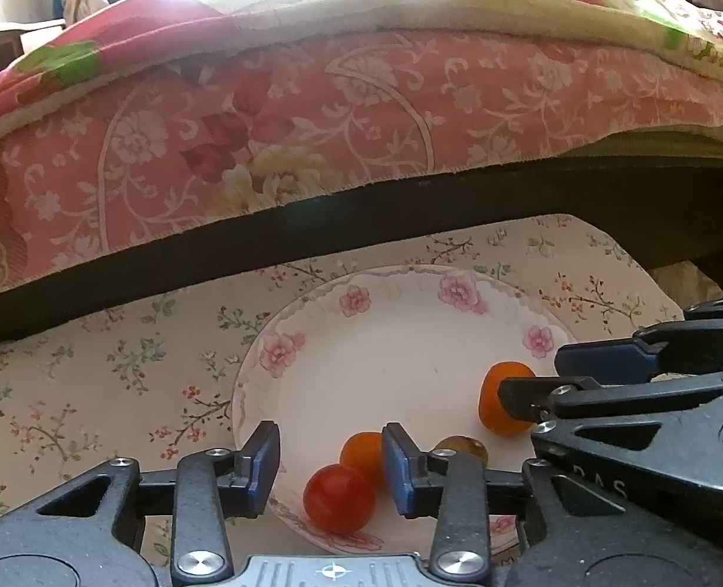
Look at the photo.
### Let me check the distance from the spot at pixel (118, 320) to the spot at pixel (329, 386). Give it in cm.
The spot at pixel (329, 386) lies at a distance from the spot at pixel (118, 320) of about 18.0 cm.

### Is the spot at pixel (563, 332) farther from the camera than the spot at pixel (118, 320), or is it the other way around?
Of the spot at pixel (563, 332) and the spot at pixel (118, 320), the one farther from the camera is the spot at pixel (118, 320).

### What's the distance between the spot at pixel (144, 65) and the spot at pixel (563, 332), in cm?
Straight-line distance, the spot at pixel (144, 65) to the spot at pixel (563, 332): 31.0 cm.

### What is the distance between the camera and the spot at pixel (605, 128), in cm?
The distance between the camera and the spot at pixel (605, 128) comes out to 34.3 cm.

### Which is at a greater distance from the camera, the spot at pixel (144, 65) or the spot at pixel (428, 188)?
Of the spot at pixel (144, 65) and the spot at pixel (428, 188), the more remote from the camera is the spot at pixel (428, 188).

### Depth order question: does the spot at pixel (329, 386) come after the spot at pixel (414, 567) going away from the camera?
yes

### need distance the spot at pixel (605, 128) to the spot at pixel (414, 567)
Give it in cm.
The straight-line distance between the spot at pixel (605, 128) and the spot at pixel (414, 567) is 40.8 cm.

